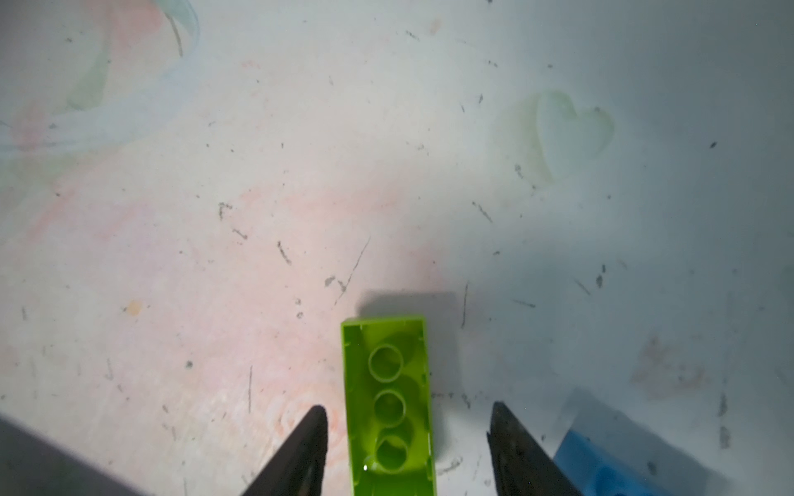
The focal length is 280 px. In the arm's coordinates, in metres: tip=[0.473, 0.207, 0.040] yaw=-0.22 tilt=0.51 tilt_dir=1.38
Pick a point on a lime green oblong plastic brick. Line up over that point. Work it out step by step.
Lime green oblong plastic brick: at (384, 348)
Where the gripper would land: (400, 406)
Error right in the image ≈ -0.005 m
Error up in the image ≈ 0.019 m
Image right, in the arm's axes = (cos(yaw), sin(yaw)) = (cos(-0.22), sin(-0.22)) = (0.976, -0.218)
Image up, in the arm's axes = (-sin(yaw), cos(yaw)) = (0.218, 0.976)
Move = error right × image right + error up × image up = -0.005 × (0.976, -0.218) + 0.019 × (0.218, 0.976) = (-0.001, 0.020) m
Target = tip + move = (0.473, 0.207) + (-0.001, 0.020) = (0.472, 0.227) m
Distance to move = √((-0.001)² + 0.020²) = 0.02002 m
Lined up to begin with (within 0.02 m)? 0.02002 ≥ 0.02, so no
